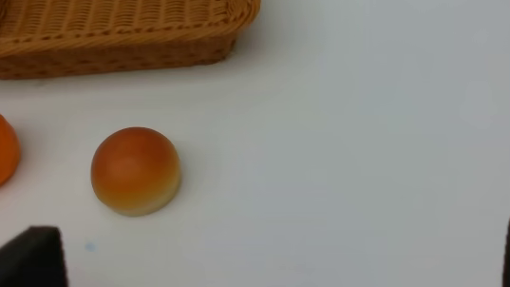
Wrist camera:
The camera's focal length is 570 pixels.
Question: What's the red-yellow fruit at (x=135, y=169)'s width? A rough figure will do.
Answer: 6 cm

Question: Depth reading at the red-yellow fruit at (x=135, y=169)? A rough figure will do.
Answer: 40 cm

